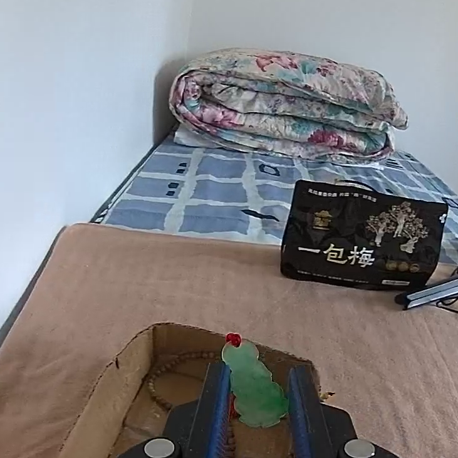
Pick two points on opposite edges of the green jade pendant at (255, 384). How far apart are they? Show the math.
Real size ≈ 3.1 cm
Endpoints: (244, 339), (267, 427)
Size in pixels = √((267 - 244)² + (427 - 339)²) = 91 px
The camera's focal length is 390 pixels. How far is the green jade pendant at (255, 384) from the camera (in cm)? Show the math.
Depth = focal length · real size / size in pixels = 390 · 3.1 / 91 = 13.3 cm
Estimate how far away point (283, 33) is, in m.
1.347
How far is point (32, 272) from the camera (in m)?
0.476
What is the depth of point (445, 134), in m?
1.585
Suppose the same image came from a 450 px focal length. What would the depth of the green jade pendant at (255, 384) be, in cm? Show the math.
Depth = focal length · real size / size in pixels = 450 · 3.1 / 91 = 15.3 cm
